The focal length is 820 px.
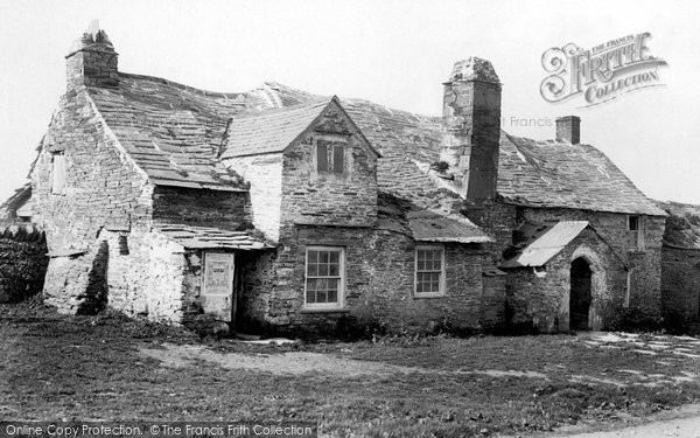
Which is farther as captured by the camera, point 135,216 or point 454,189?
point 454,189

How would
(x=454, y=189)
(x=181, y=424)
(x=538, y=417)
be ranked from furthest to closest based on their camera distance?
(x=454, y=189)
(x=538, y=417)
(x=181, y=424)

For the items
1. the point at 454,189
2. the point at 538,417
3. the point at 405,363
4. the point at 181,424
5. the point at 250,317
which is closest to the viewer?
the point at 181,424

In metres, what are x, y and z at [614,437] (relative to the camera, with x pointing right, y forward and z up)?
(4.09, 12.67, -3.37)

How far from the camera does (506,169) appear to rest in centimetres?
3162

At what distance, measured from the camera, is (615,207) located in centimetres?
3306

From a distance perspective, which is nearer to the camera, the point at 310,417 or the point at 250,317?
the point at 310,417

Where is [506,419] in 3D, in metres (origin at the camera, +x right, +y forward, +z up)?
(2.52, 13.14, -3.22)

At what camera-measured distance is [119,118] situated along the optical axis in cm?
2362

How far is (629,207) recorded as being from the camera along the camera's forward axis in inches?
1326

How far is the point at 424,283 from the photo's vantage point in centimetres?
2456

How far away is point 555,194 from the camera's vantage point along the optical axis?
3153cm

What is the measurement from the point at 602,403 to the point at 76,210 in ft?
52.5

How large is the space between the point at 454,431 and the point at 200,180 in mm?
12091

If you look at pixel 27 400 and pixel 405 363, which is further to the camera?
pixel 405 363

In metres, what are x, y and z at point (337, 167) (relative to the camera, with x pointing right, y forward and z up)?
(-0.34, 22.58, 1.41)

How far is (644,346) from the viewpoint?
23609 millimetres

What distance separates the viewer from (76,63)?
986 inches

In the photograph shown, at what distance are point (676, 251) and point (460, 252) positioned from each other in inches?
591

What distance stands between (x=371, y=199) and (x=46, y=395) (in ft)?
39.8

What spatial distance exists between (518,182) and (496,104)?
3.77 metres

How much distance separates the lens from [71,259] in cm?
2339

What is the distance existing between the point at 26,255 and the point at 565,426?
681 inches
